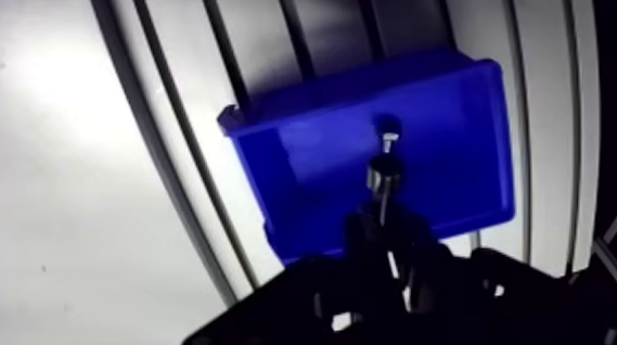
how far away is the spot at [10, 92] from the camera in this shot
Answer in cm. 28.1 cm
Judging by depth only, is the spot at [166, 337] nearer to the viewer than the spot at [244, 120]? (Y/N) N
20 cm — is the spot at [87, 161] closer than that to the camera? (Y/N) N
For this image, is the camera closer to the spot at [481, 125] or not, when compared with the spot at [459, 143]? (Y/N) Y
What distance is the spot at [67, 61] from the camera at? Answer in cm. 26.9 cm
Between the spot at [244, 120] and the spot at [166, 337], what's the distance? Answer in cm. 28.2 cm
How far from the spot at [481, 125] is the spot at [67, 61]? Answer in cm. 29.9 cm
